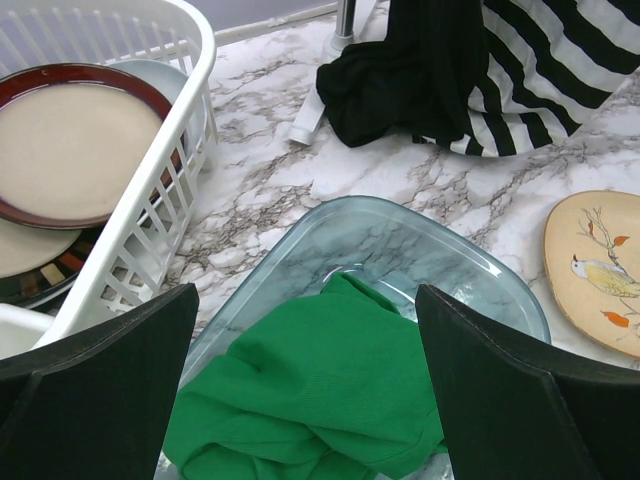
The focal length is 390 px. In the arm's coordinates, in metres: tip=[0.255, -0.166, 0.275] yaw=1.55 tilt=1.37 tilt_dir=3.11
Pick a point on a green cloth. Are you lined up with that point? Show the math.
Green cloth: at (318, 394)
Where the gripper would land if lowered straight down: (307, 369)
Offset right in the picture ≈ 0.007 m
Offset up in the picture ≈ -0.018 m
Picture right, in the arm's axes = (cos(yaw), sin(yaw)) = (cos(1.55), sin(1.55)) = (0.021, 1.000)
Picture up, in the arm's axes = (-sin(yaw), cos(yaw)) = (-1.000, 0.021)
Move = offset right · picture right + offset up · picture up = 0.007 · (0.021, 1.000) + (-0.018) · (-1.000, 0.021) = (0.018, 0.007) m
Goal = tip + move = (0.255, -0.166) + (0.018, 0.007) = (0.273, -0.159) m
Distance to move = √(0.018² + 0.007²) = 0.019 m
Lined up (within 0.02 m)? 0.019 < 0.02, so yes
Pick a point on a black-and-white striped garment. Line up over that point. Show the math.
Black-and-white striped garment: at (561, 54)
Where the gripper would land if lowered straight down: (307, 369)
Offset right in the picture ≈ 0.246 m
Offset up in the picture ≈ 0.291 m
Picture right, in the arm's axes = (cos(yaw), sin(yaw)) = (cos(1.55), sin(1.55)) = (0.021, 1.000)
Picture up, in the arm's axes = (-sin(yaw), cos(yaw)) = (-1.000, 0.021)
Move = offset right · picture right + offset up · picture up = 0.246 · (0.021, 1.000) + 0.291 · (-1.000, 0.021) = (-0.286, 0.252) m
Goal = tip + move = (0.255, -0.166) + (-0.286, 0.252) = (-0.031, 0.086) m
Distance to move = √((-0.286)² + 0.252²) = 0.381 m
Lined up to begin with (within 0.02 m)? 0.381 ≥ 0.02, so no
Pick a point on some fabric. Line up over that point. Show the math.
Fabric: at (490, 77)
Where the gripper would land if lowered straight down: (307, 369)
Offset right in the picture ≈ 0.218 m
Offset up in the picture ≈ 0.350 m
Picture right, in the arm's axes = (cos(yaw), sin(yaw)) = (cos(1.55), sin(1.55)) = (0.021, 1.000)
Picture up, in the arm's axes = (-sin(yaw), cos(yaw)) = (-1.000, 0.021)
Move = offset right · picture right + offset up · picture up = 0.218 · (0.021, 1.000) + 0.350 · (-1.000, 0.021) = (-0.345, 0.225) m
Goal = tip + move = (0.255, -0.166) + (-0.345, 0.225) = (-0.090, 0.059) m
Distance to move = √((-0.345)² + 0.225²) = 0.412 m
Lined up to begin with (within 0.02 m)? 0.412 ≥ 0.02, so no
